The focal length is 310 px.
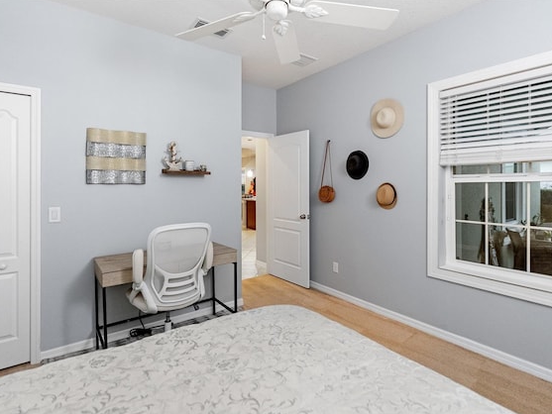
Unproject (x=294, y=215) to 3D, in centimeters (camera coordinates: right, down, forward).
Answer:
(25, 11, 414)

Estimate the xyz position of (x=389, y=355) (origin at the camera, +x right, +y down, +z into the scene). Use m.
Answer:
(0.46, 0.59, 1.26)

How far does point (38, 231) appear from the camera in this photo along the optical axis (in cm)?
233

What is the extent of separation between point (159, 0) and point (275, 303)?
3.04 m

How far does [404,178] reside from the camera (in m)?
2.98

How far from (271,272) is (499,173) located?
3085 millimetres

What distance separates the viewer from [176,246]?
7.43ft

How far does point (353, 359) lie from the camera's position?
4.02ft

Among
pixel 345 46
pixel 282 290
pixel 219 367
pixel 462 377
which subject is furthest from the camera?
pixel 282 290

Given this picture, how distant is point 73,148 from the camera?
2.47m

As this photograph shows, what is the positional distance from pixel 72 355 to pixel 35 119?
1827mm

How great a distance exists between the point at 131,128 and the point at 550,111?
125 inches

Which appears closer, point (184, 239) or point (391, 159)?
point (184, 239)

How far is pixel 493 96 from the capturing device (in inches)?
95.2

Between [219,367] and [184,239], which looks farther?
[184,239]

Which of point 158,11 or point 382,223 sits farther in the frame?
point 382,223

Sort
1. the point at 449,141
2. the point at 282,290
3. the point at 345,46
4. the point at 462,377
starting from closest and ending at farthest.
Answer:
the point at 462,377
the point at 449,141
the point at 345,46
the point at 282,290

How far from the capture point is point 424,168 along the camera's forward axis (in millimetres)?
2823

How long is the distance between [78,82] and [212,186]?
1.41 metres

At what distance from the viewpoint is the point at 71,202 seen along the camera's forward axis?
2.47m

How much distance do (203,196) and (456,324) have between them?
2.55 m

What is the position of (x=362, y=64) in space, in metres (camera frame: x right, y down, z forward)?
(0.91, -1.50, 3.32)

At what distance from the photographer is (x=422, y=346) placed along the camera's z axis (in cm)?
261
